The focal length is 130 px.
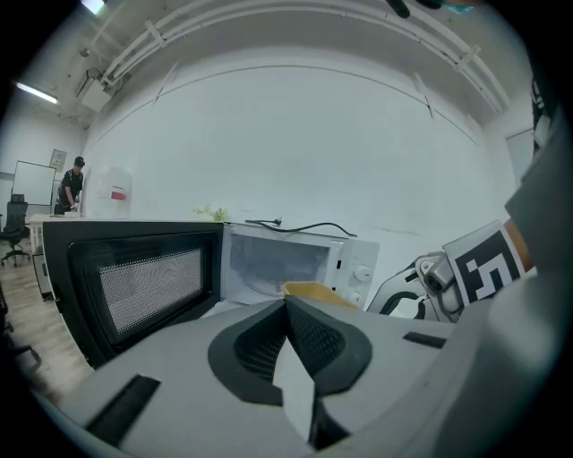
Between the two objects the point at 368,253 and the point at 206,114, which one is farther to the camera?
the point at 206,114

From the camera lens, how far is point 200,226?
26.7 cm

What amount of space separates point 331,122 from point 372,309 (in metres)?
0.872

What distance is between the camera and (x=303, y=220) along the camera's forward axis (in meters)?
0.661

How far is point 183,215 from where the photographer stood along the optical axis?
71.4 centimetres

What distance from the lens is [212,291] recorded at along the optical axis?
1.107 ft

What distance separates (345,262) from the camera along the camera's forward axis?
0.341m

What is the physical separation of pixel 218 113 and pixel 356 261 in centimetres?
112.6

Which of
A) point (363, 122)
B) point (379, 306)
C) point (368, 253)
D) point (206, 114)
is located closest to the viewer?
point (379, 306)

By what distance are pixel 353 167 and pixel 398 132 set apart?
0.469m

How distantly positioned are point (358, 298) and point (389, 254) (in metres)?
0.491

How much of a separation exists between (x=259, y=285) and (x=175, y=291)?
28.4 centimetres

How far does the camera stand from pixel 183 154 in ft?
2.314

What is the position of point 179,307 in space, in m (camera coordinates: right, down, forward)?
(-0.240, 0.177, 0.231)

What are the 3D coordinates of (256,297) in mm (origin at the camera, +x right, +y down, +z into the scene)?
(-95, 219, 397)

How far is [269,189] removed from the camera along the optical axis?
66.8 cm

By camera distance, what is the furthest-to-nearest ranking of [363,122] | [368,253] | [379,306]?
1. [363,122]
2. [368,253]
3. [379,306]

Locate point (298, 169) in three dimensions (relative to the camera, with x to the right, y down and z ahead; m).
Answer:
(0.061, -0.302, 0.654)

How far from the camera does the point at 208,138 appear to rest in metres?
0.688

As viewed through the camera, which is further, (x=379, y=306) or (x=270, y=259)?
(x=270, y=259)

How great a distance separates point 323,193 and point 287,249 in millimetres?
326

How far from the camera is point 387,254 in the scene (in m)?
0.638

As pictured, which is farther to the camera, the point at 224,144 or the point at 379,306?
the point at 224,144
